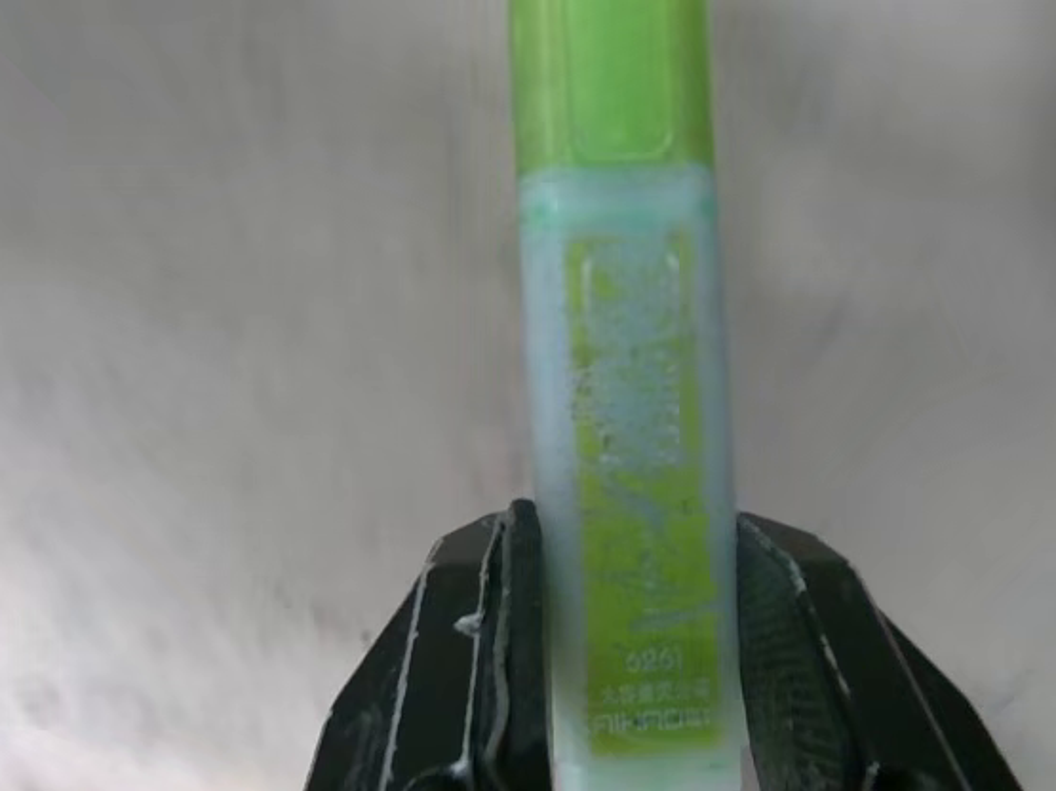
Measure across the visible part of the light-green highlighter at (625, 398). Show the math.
Actual size ≈ 2.2 cm
Opposite edges: (531, 404), (726, 393)
Apparent size = √((726 - 531)² + (404 - 393)²) = 195 px
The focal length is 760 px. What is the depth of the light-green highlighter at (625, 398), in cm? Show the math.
Distance from the camera = focal length · actual size / apparent size = 760 · 2.2 / 195 = 8.6 cm
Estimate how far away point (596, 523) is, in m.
0.09
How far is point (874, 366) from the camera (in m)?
0.11
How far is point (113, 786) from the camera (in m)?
0.10
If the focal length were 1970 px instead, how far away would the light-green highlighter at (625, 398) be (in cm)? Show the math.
Distance from the camera = focal length · actual size / apparent size = 1970 · 2.2 / 195 = 22.2 cm
